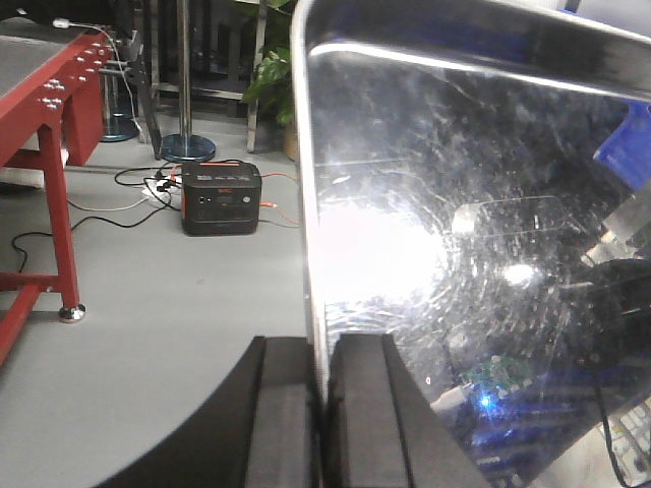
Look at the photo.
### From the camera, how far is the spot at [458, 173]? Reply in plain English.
The spot at [458, 173] has a depth from the camera of 7.8 inches.

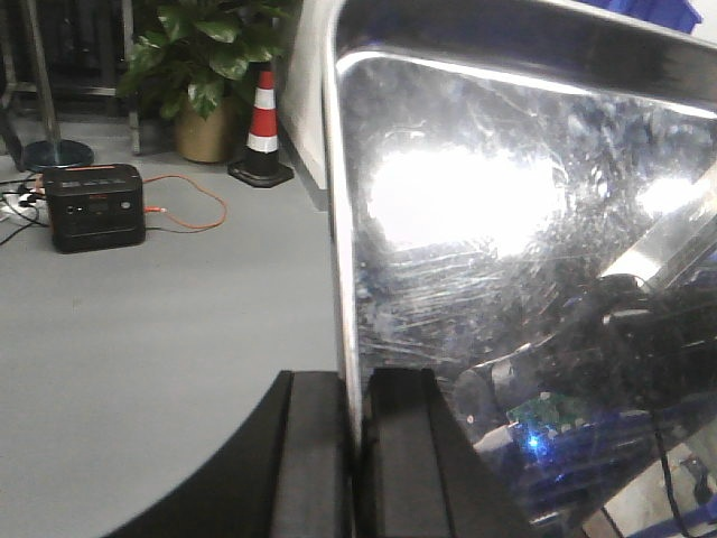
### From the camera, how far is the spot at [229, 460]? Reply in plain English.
The spot at [229, 460] has a depth from the camera of 3.4 inches.

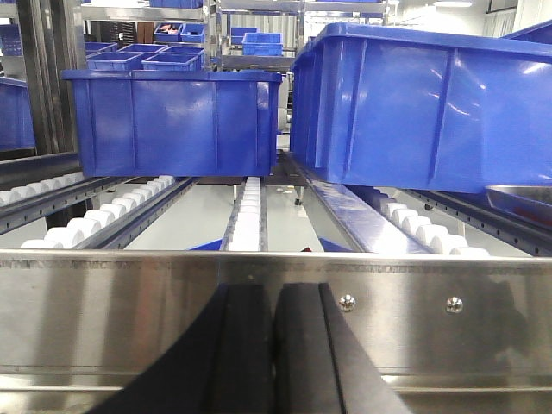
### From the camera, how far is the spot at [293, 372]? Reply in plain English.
The spot at [293, 372] has a depth from the camera of 3.0 inches.

